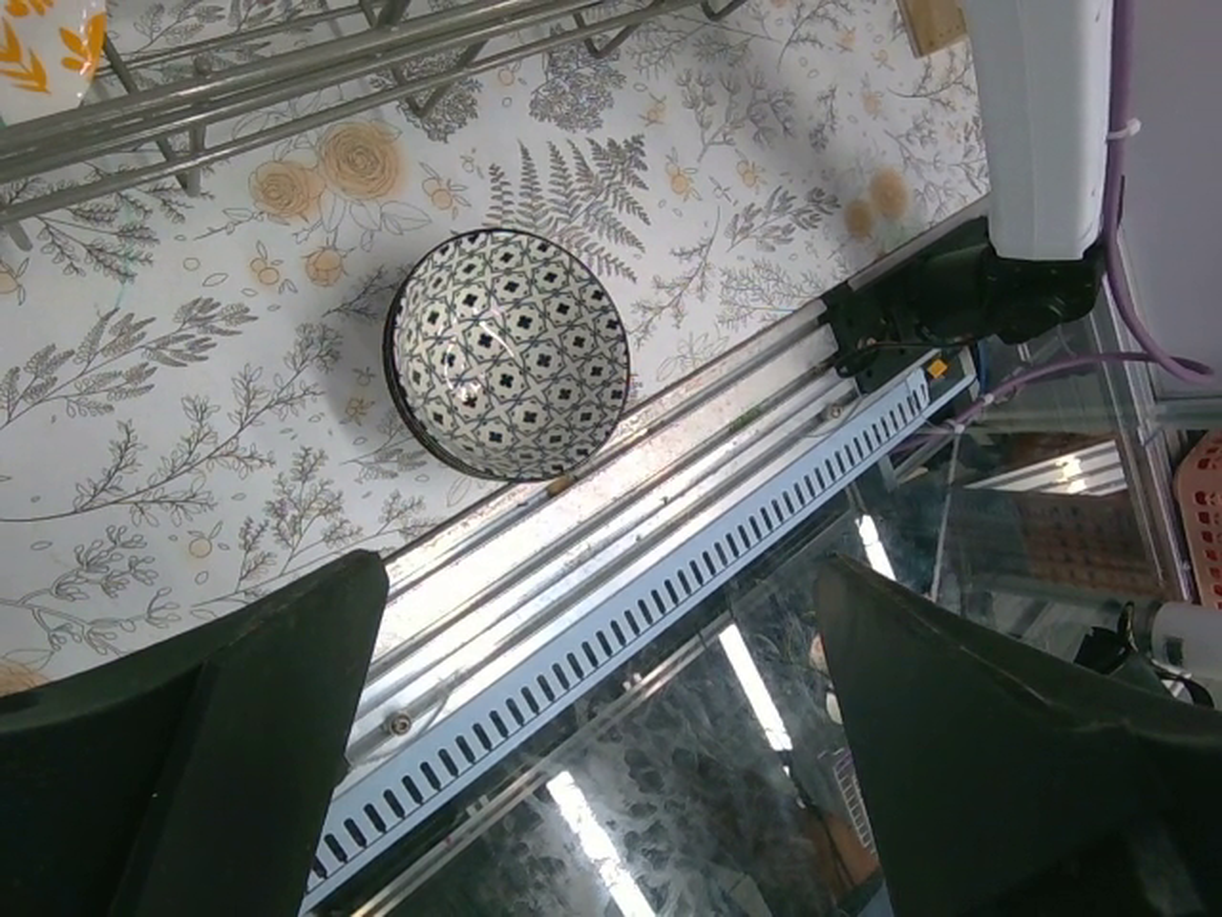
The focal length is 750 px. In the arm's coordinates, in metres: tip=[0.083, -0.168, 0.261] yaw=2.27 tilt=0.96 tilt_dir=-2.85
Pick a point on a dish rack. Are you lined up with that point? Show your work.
Dish rack: pixel (461, 39)
Where the gripper would land if lowered straight down: (351, 496)
Error right in the image ≈ 0.006 m
Error up in the image ≈ 0.155 m
Image right, in the arm's axes = (cos(yaw), sin(yaw)) = (cos(2.27), sin(2.27)) = (-0.644, 0.765)
Image up, in the arm's axes = (-sin(yaw), cos(yaw)) = (-0.765, -0.644)
Move = error right × image right + error up × image up = 0.006 × (-0.644, 0.765) + 0.155 × (-0.765, -0.644) = (-0.122, -0.095) m
New position = tip + move = (0.083, -0.168) + (-0.122, -0.095) = (-0.039, -0.263) m
Distance to move = √((-0.122)² + (-0.095)²) = 0.155 m
Lined up (within 0.02 m)? 0.155 ≥ 0.02, so no
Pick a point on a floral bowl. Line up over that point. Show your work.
Floral bowl: pixel (506, 339)
Where the gripper would land if lowered straight down: (351, 496)
Error right in the image ≈ 0.072 m
Error up in the image ≈ 0.079 m
Image right, in the arm's axes = (cos(yaw), sin(yaw)) = (cos(2.27), sin(2.27)) = (-0.644, 0.765)
Image up, in the arm's axes = (-sin(yaw), cos(yaw)) = (-0.765, -0.644)
Move = error right × image right + error up × image up = 0.072 × (-0.644, 0.765) + 0.079 × (-0.765, -0.644) = (-0.107, 0.004) m
New position = tip + move = (0.083, -0.168) + (-0.107, 0.004) = (-0.024, -0.164) m
Distance to move = √((-0.107)² + 0.004²) = 0.107 m
Lined up to begin with (within 0.02 m)? 0.107 ≥ 0.02, so no
